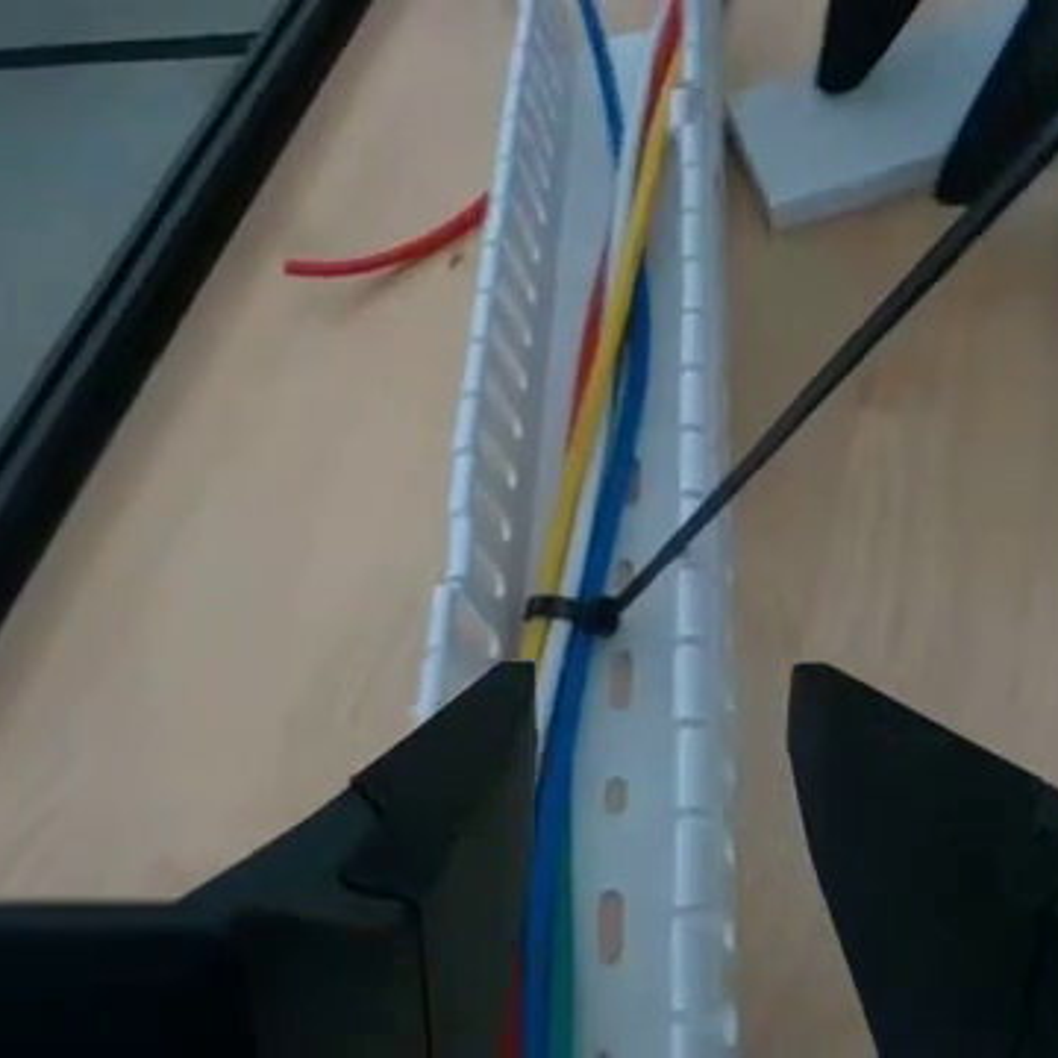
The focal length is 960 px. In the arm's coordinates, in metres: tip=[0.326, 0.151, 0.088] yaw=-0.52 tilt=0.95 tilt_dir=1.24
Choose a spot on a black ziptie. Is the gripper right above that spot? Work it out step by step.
Black ziptie: at (577, 612)
Spot straight below the gripper: (765, 884)
Offset right in the image ≈ -0.035 m
Offset up in the image ≈ 0.059 m
Image right, in the arm's axes = (cos(yaw), sin(yaw)) = (cos(-0.52), sin(-0.52)) = (0.868, -0.497)
Image up, in the arm's axes = (-sin(yaw), cos(yaw)) = (0.497, 0.868)
Move = offset right * image right + offset up * image up = -0.035 * (0.868, -0.497) + 0.059 * (0.497, 0.868) = (-0.001, 0.069) m
New position = tip + move = (0.326, 0.151) + (-0.001, 0.069) = (0.325, 0.220) m
Length of the move = sqrt((-0.001)^2 + 0.069^2) = 0.069 m
Lined up (within 0.02 m)? 0.069 >= 0.02, so no
